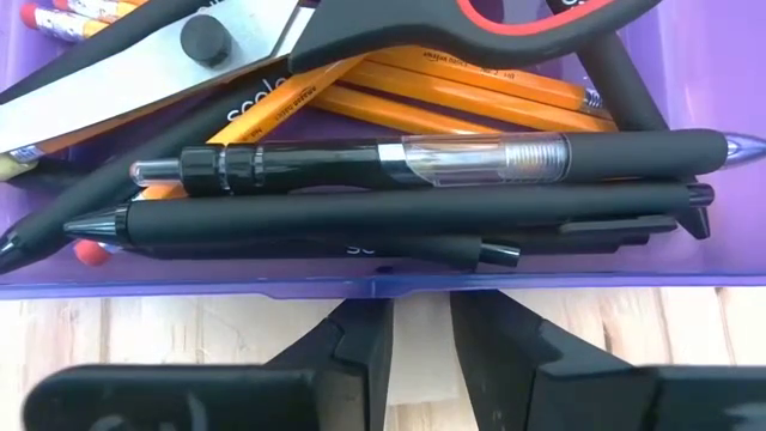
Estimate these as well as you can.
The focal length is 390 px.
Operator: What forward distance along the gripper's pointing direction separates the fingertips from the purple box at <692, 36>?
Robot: About 3.9 cm.
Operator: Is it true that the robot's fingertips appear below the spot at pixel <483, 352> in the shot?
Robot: No.
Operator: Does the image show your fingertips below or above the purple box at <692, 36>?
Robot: In the image, the fingertips are below the purple box at <692, 36>.
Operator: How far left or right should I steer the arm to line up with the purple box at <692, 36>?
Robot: Close to 8.6 cm to the right.
